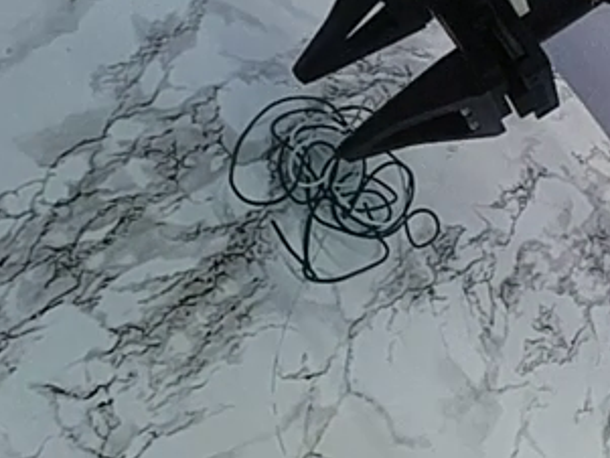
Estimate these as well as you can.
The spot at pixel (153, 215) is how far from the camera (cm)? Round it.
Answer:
Approximately 33 cm.
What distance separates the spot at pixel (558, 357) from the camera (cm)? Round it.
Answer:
43 cm from the camera.
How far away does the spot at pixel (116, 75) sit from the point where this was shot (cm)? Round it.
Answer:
36 cm.
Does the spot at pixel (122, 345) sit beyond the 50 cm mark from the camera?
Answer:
No.
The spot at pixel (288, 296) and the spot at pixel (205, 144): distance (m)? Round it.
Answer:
roughly 0.09 m
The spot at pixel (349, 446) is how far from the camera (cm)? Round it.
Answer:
Estimated at 32 cm.
